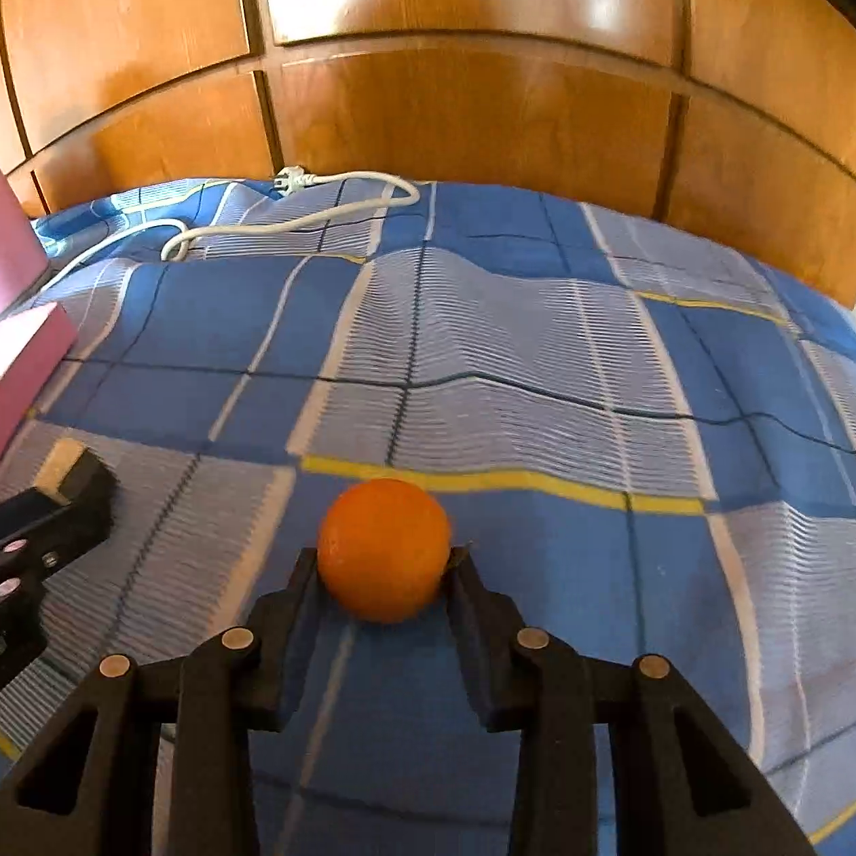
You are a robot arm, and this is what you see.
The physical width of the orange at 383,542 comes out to three centimetres.
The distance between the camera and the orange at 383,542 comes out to ten centimetres.
